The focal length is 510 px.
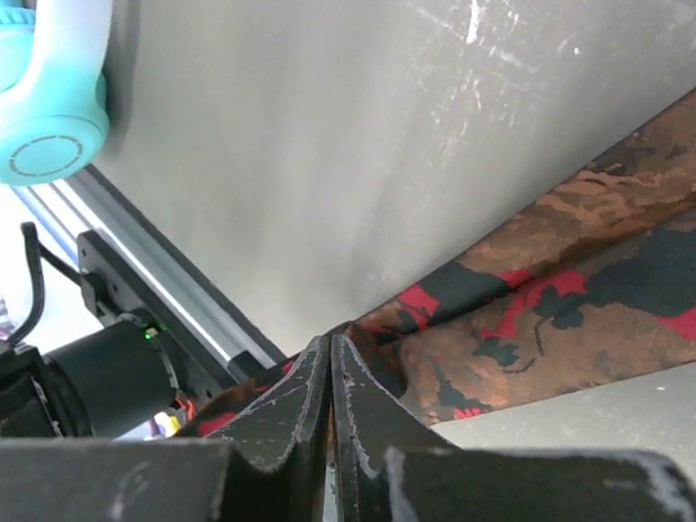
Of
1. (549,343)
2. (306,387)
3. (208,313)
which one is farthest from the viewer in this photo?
(208,313)

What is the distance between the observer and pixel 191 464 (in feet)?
0.106

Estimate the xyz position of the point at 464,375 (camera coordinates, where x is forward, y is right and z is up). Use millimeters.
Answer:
(153, 36, -35)

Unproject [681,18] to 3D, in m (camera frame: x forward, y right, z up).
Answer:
(0.104, 0.068, 0.049)

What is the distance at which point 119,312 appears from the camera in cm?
33.5

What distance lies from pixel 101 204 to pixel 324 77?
0.703 ft

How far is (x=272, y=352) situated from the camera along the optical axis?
279 mm

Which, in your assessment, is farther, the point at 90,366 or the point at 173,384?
the point at 173,384

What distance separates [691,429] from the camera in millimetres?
130

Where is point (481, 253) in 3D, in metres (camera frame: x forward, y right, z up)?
(0.147, 0.039, 0.002)

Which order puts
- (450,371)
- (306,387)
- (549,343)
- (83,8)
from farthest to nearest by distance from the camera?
(83,8) > (450,371) > (549,343) > (306,387)

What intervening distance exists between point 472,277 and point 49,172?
22.1 cm

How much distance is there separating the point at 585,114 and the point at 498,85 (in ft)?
0.077

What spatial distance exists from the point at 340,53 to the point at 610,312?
110mm

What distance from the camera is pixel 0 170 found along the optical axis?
23.2 cm

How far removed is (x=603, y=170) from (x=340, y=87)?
0.086 m

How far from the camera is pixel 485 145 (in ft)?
0.462

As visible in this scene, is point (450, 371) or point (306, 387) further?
point (450, 371)

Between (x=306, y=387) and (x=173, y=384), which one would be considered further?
(x=173, y=384)

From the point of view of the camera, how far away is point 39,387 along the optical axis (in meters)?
0.243

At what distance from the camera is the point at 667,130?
0.107m

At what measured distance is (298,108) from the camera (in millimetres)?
182

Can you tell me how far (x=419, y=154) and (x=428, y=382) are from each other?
73 millimetres
